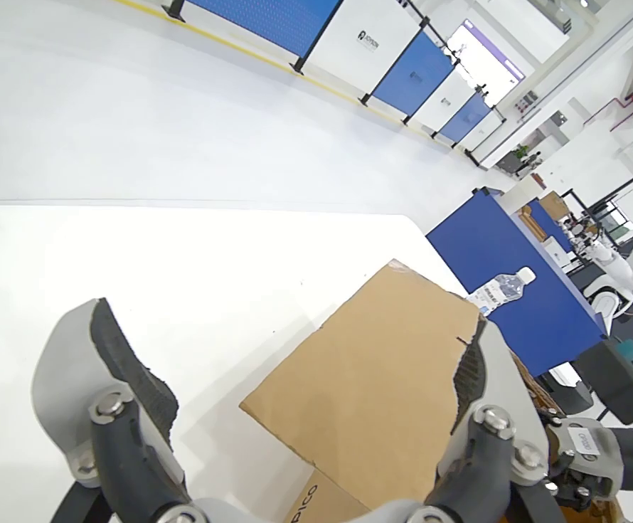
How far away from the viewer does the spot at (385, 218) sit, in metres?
0.88
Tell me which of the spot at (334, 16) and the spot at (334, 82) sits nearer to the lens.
spot at (334, 16)
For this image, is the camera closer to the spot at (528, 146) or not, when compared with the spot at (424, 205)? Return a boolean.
false
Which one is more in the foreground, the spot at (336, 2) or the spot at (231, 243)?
spot at (231, 243)
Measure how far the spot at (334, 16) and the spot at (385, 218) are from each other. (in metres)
3.27
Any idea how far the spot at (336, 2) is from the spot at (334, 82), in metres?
0.86
